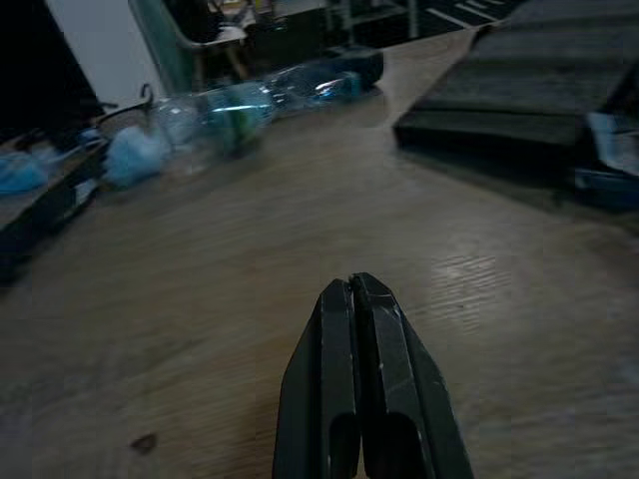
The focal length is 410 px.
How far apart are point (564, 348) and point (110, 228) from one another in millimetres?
297

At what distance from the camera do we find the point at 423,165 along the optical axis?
0.961 feet

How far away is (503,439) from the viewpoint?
0.458 feet

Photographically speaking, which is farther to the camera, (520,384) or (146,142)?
(146,142)

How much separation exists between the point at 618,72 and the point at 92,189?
40.5 cm

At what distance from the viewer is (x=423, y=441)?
62mm

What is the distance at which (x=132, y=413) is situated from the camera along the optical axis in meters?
0.175

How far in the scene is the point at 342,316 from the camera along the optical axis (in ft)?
0.277

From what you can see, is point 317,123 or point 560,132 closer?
point 560,132

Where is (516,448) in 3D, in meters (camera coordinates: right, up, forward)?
(0.064, -0.070, 0.137)

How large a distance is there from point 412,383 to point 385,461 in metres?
0.013

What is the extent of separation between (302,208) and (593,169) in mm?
173

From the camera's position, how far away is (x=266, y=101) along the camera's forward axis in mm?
344

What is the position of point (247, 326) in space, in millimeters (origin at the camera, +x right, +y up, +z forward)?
(-38, -44, 202)

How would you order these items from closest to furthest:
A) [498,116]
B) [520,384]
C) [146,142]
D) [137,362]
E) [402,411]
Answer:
[402,411] < [520,384] < [137,362] < [498,116] < [146,142]

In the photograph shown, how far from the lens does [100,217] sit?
0.322 m

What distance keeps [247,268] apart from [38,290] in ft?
0.458

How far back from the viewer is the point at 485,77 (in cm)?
31.4

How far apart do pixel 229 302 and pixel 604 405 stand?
0.548 ft

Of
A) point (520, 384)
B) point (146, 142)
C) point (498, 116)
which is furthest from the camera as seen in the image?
point (146, 142)

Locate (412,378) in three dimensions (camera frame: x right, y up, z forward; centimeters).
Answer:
(1.5, -2.4, 7.0)

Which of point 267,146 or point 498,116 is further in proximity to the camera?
point 267,146

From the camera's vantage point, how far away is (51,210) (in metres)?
0.322
